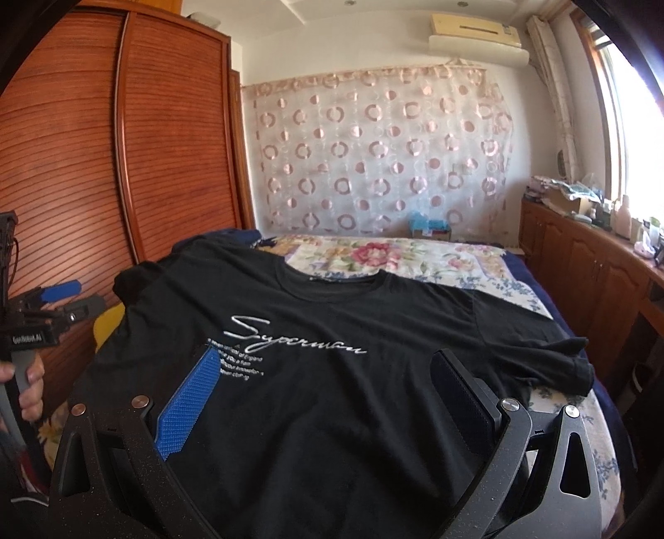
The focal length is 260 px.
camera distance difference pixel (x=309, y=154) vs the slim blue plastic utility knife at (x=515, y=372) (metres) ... no slim blue plastic utility knife in this image
pixel (x=326, y=331) depth from viewpoint (metres) ... 0.3
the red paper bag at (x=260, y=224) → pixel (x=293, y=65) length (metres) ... not in frame
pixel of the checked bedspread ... checked bedspread not visible
bed position in the image ... (x=399, y=253)
